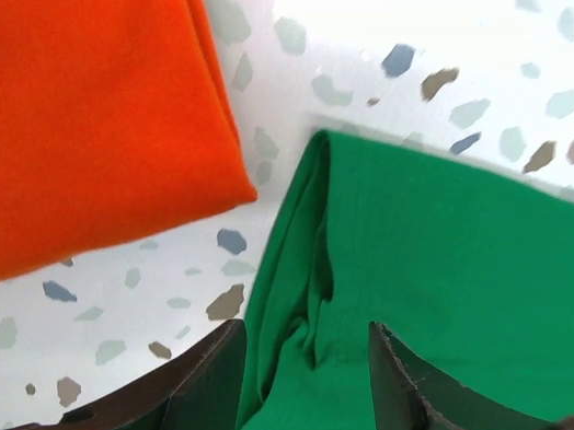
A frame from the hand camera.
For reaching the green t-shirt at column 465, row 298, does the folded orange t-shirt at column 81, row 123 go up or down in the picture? Down
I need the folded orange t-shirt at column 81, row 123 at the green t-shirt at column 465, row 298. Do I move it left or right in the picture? Right
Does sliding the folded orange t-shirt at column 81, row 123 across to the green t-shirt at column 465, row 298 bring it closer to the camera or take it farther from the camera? Farther
